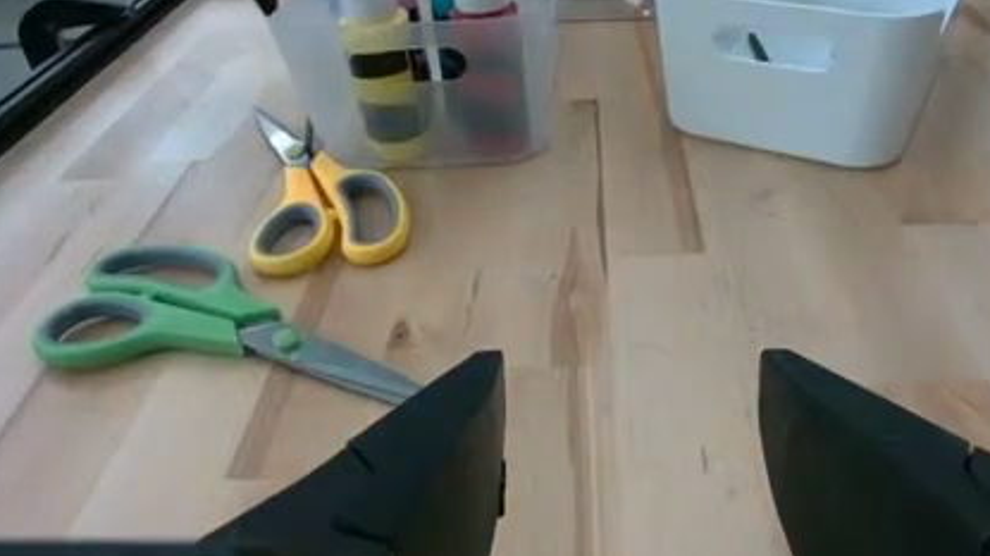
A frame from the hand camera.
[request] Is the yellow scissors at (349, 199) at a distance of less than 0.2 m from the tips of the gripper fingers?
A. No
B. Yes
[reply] A.
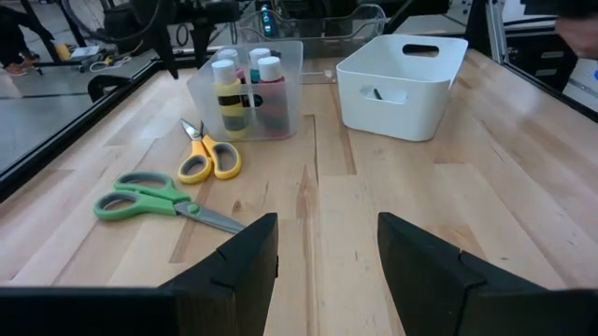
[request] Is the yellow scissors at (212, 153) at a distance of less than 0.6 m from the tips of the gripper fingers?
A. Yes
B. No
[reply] A.
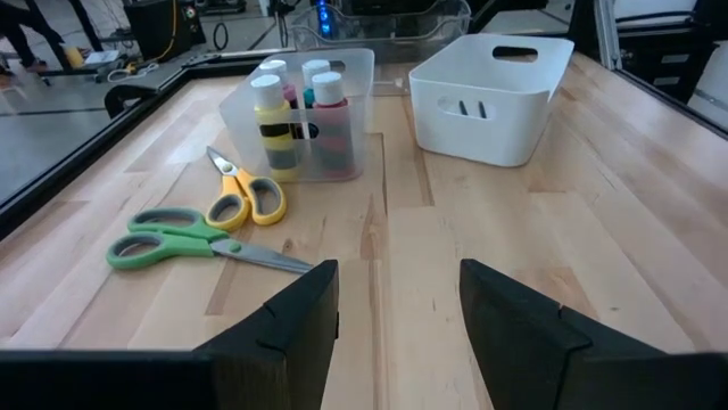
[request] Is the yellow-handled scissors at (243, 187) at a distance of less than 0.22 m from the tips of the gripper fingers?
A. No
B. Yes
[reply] A.
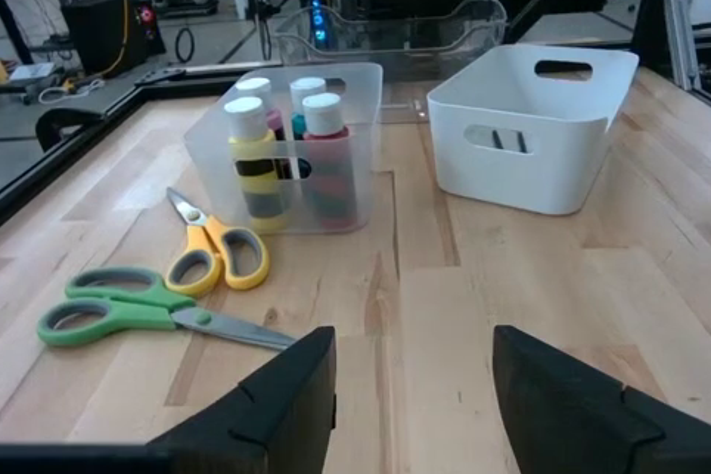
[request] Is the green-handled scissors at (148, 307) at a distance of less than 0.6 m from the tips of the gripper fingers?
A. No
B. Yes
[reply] B.
